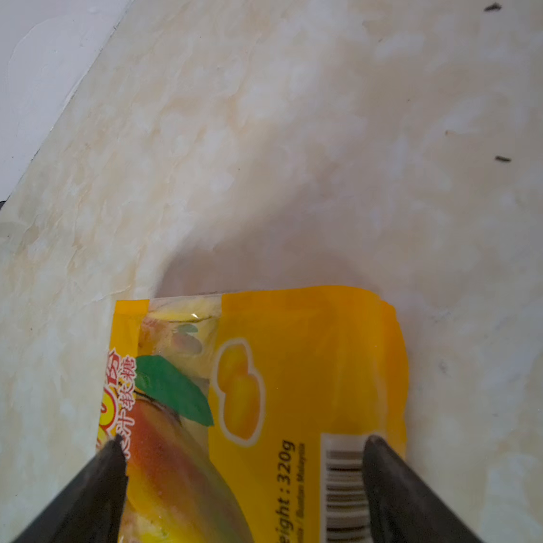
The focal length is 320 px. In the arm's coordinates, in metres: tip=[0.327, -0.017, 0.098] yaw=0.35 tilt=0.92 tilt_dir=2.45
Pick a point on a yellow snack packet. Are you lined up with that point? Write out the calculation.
Yellow snack packet: pixel (292, 357)
Spot straight below the gripper: (267, 444)
Offset right in the picture ≈ 0.011 m
Offset up in the picture ≈ 0.026 m
Picture right, in the arm's axes = (cos(yaw), sin(yaw)) = (cos(0.35), sin(0.35)) = (0.939, 0.343)
Picture up, in the arm's axes = (-sin(yaw), cos(yaw)) = (-0.343, 0.939)
Move = offset right × picture right + offset up × picture up = 0.011 × (0.939, 0.343) + 0.026 × (-0.343, 0.939) = (0.001, 0.028) m
Target = tip + move = (0.327, -0.017) + (0.001, 0.028) = (0.328, 0.011) m
Length of the move = √(0.001² + 0.028²) = 0.028 m
Lined up (within 0.02 m)? 0.028 ≥ 0.02, so no
